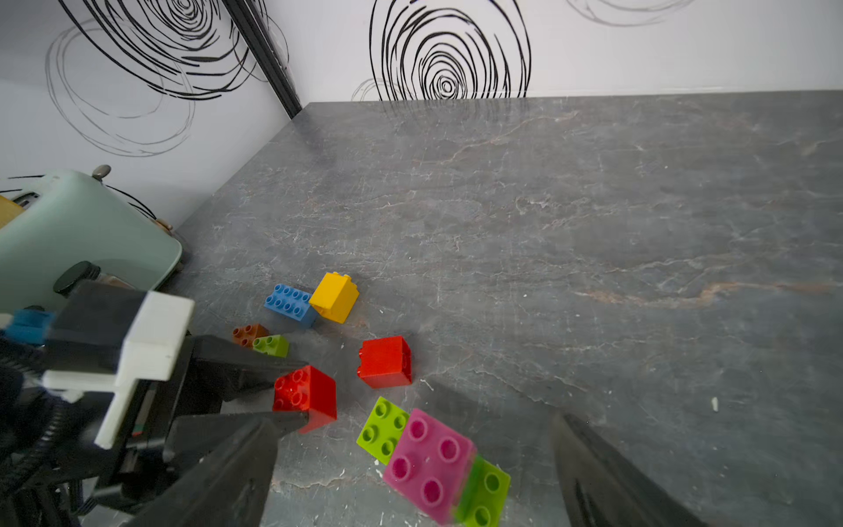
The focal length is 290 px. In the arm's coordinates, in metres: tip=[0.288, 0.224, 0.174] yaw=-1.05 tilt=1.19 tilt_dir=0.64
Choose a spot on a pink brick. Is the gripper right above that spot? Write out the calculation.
Pink brick: at (428, 467)
Where the gripper would land: (445, 458)
Offset right in the image ~ -0.007 m
Offset up in the image ~ -0.003 m
Image right, in the arm's axes = (cos(yaw), sin(yaw)) = (cos(-1.05), sin(-1.05)) = (0.498, -0.867)
Image up, in the arm's axes = (-sin(yaw), cos(yaw)) = (0.867, 0.498)
Move = offset right * image right + offset up * image up = -0.007 * (0.498, -0.867) + (-0.003) * (0.867, 0.498) = (-0.006, 0.005) m
Target = tip + move = (0.288, 0.224) + (-0.006, 0.005) = (0.282, 0.229) m
Length of the move = sqrt((-0.006)**2 + 0.005**2) = 0.008 m
Lined up (within 0.02 m)? 0.008 < 0.02, so yes
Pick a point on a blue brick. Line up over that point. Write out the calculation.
Blue brick: at (288, 302)
Where the gripper would land: (445, 458)
Offset right in the image ~ -0.189 m
Offset up in the image ~ 0.163 m
Image right, in the arm's axes = (cos(yaw), sin(yaw)) = (cos(-1.05), sin(-1.05)) = (0.498, -0.867)
Image up, in the arm's axes = (-sin(yaw), cos(yaw)) = (0.867, 0.498)
Move = offset right * image right + offset up * image up = -0.189 * (0.498, -0.867) + 0.163 * (0.867, 0.498) = (0.047, 0.245) m
Target = tip + move = (0.288, 0.224) + (0.047, 0.245) = (0.335, 0.469) m
Length of the move = sqrt(0.047**2 + 0.245**2) = 0.249 m
Lined up before moving (within 0.02 m)? 0.249 >= 0.02, so no
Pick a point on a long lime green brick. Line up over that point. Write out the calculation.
Long lime green brick: at (382, 432)
Where the gripper would land: (445, 458)
Offset right in the image ~ -0.054 m
Offset up in the image ~ 0.025 m
Image right, in the arm's axes = (cos(yaw), sin(yaw)) = (cos(-1.05), sin(-1.05)) = (0.498, -0.867)
Image up, in the arm's axes = (-sin(yaw), cos(yaw)) = (0.867, 0.498)
Move = offset right * image right + offset up * image up = -0.054 * (0.498, -0.867) + 0.025 * (0.867, 0.498) = (-0.005, 0.059) m
Target = tip + move = (0.288, 0.224) + (-0.005, 0.059) = (0.283, 0.283) m
Length of the move = sqrt((-0.005)**2 + 0.059**2) = 0.059 m
Lined up before moving (within 0.02 m)? 0.059 >= 0.02, so no
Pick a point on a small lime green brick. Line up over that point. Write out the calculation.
Small lime green brick: at (273, 344)
Where the gripper would land: (445, 458)
Offset right in the image ~ -0.196 m
Offset up in the image ~ 0.118 m
Image right, in the arm's axes = (cos(yaw), sin(yaw)) = (cos(-1.05), sin(-1.05)) = (0.498, -0.867)
Image up, in the arm's axes = (-sin(yaw), cos(yaw)) = (0.867, 0.498)
Move = offset right * image right + offset up * image up = -0.196 * (0.498, -0.867) + 0.118 * (0.867, 0.498) = (0.005, 0.229) m
Target = tip + move = (0.288, 0.224) + (0.005, 0.229) = (0.293, 0.453) m
Length of the move = sqrt(0.005**2 + 0.229**2) = 0.229 m
Lined up before moving (within 0.02 m)? 0.229 >= 0.02, so no
